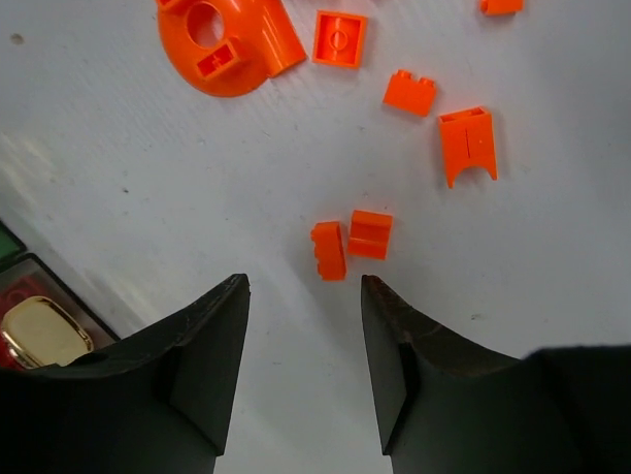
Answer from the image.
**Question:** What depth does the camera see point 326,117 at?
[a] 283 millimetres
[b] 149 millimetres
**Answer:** b

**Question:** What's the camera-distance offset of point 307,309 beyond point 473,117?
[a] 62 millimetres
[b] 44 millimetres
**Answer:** a

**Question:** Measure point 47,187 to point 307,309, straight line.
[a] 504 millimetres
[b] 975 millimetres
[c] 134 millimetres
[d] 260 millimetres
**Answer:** c

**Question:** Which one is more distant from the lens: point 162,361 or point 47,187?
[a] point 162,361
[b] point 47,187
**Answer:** b

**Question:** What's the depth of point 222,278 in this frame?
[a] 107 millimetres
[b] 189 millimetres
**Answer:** b

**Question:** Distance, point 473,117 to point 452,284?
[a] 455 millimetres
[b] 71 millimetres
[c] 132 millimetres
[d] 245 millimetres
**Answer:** b

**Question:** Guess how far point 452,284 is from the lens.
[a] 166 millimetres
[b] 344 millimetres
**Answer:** a

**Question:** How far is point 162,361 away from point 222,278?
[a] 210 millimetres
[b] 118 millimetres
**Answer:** b

